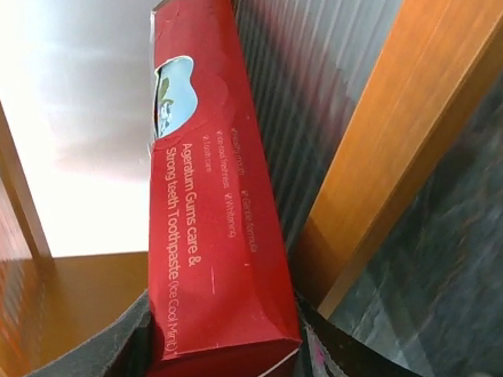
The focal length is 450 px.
Give me the fingertip distance to the long red cardboard toothpaste box at x=226, y=341.
Options: 4.5 cm | 9.4 cm
Answer:
4.5 cm
